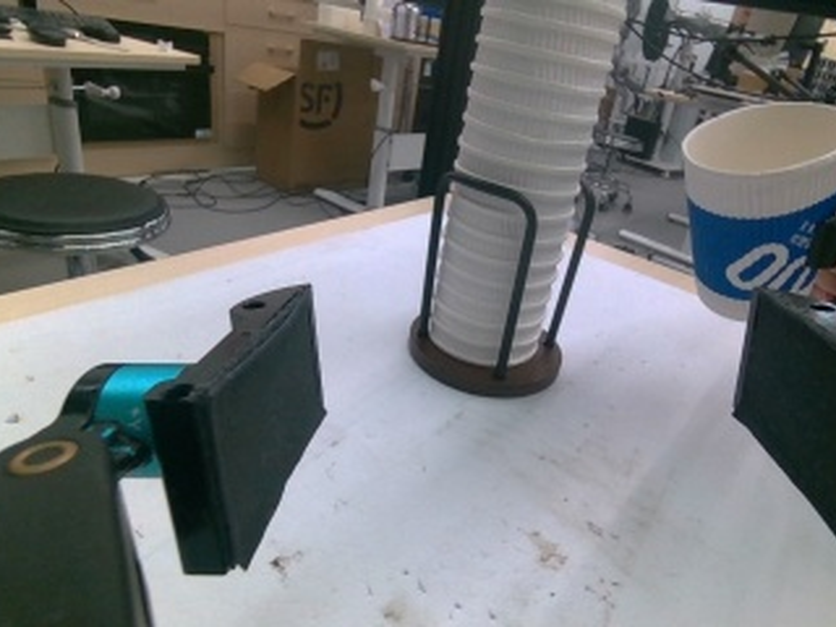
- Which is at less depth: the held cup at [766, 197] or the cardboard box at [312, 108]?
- The held cup is in front.
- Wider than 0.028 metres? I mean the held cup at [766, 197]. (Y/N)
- Y
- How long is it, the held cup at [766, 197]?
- Roughly 0.1 metres.
